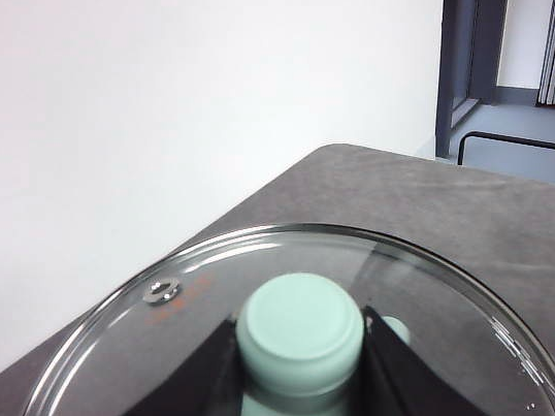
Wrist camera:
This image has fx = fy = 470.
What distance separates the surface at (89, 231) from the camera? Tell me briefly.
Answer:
The surface at (89, 231) appears at a camera distance of 57.0 centimeters.
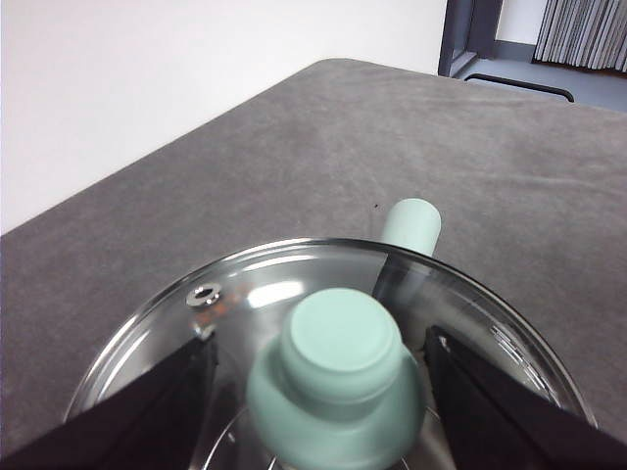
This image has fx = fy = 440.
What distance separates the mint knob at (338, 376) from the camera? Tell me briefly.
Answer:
The mint knob at (338, 376) appears at a camera distance of 10.2 centimeters.
